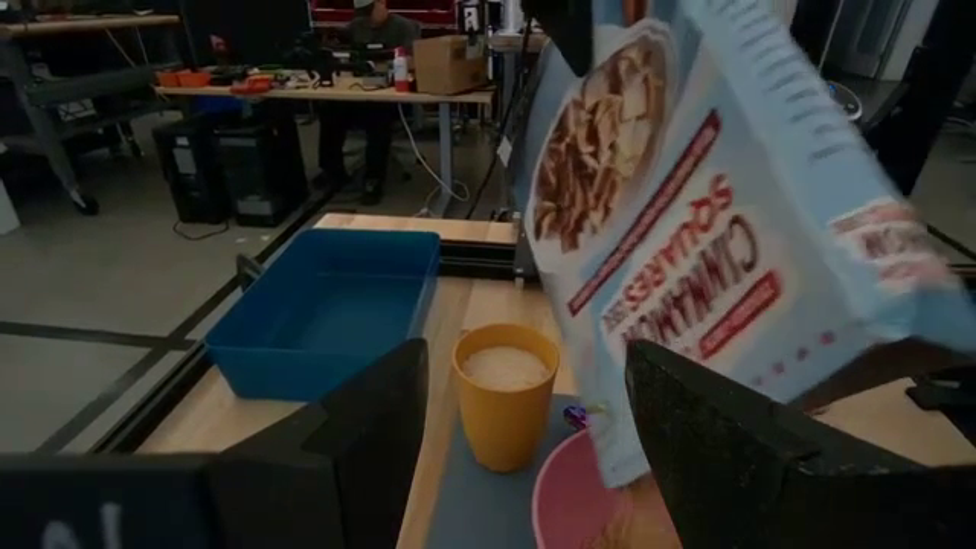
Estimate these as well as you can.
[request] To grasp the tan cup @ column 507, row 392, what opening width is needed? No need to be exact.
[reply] It's about 3 inches across.
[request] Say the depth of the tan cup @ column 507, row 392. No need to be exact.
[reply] It's about 13 inches away.
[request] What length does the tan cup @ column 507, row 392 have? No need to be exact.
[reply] Probably 5 inches.
